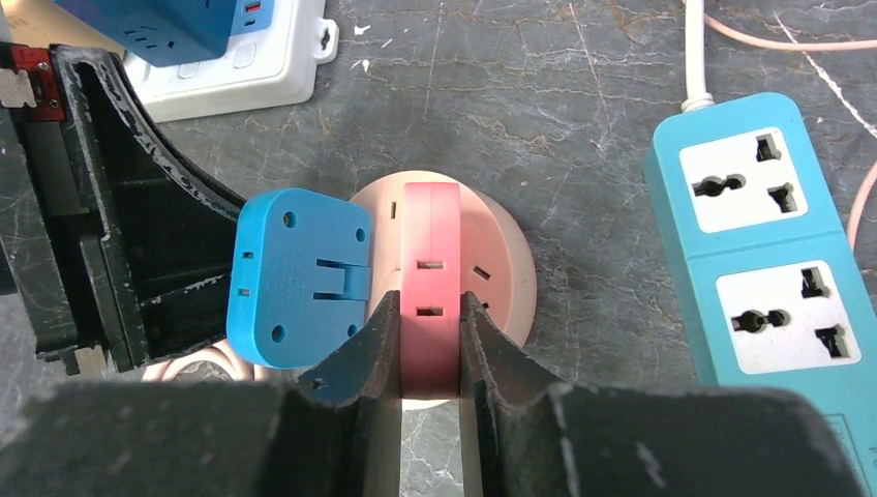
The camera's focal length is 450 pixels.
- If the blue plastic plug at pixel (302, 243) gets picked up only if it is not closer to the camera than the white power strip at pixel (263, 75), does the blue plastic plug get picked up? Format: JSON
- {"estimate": "no"}
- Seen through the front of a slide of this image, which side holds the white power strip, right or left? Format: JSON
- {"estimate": "left"}
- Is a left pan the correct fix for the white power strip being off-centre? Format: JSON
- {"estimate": "yes"}
